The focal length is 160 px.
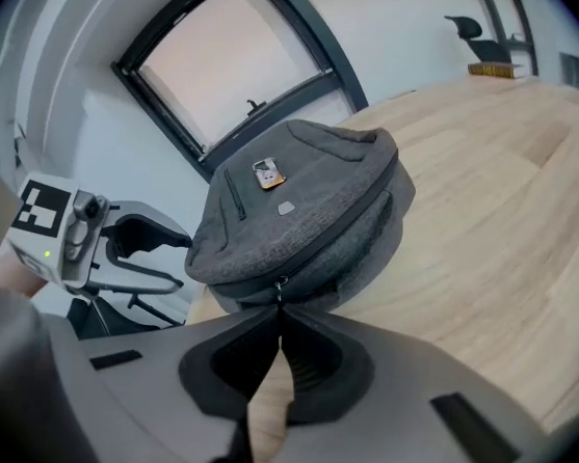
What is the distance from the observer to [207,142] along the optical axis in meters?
0.765

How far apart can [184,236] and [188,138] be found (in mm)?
845

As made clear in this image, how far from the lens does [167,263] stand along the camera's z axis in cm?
93.6

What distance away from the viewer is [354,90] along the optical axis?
0.563 metres

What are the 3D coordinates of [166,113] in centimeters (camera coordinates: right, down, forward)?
(-64.7, -62.6, 57.6)

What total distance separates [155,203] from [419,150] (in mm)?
1010

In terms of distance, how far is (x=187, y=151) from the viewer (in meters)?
0.706

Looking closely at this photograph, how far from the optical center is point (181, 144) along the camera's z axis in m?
0.675

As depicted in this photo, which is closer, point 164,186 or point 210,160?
point 164,186

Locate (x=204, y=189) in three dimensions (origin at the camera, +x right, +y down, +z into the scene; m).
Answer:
(-0.490, -0.242, 0.817)

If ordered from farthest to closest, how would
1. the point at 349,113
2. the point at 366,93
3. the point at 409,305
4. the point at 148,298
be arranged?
the point at 148,298, the point at 349,113, the point at 366,93, the point at 409,305

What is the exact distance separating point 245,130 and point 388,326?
906mm

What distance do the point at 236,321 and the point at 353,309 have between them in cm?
8.3

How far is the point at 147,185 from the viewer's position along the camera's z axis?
59.8 cm

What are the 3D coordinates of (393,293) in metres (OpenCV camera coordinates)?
(0.075, 0.045, 0.098)

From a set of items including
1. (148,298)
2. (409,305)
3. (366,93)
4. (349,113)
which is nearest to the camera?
(409,305)

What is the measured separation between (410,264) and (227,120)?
3.160ft

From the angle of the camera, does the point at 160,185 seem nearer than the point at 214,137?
Yes

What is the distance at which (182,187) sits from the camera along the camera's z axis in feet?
2.378

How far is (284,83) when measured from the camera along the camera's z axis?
609 mm

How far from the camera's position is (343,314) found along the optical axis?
11.9 centimetres

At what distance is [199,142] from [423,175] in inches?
39.59
